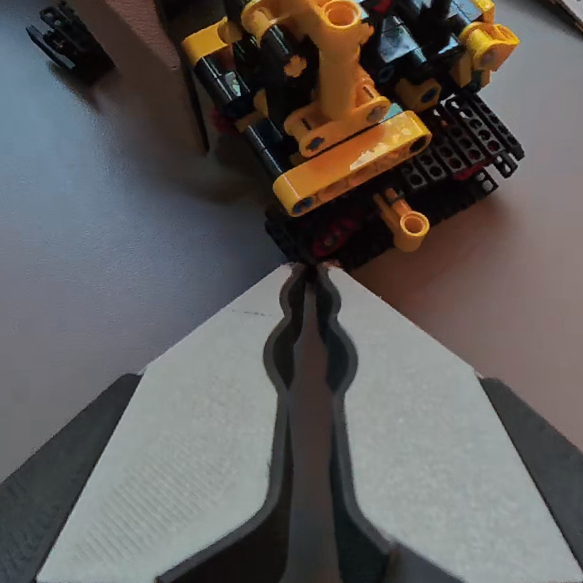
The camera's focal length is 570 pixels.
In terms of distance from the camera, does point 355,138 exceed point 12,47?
No.
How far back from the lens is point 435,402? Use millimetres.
~89 millimeters.
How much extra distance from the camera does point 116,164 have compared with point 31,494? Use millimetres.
~103 millimeters.
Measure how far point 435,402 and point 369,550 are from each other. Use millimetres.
~29 millimeters.
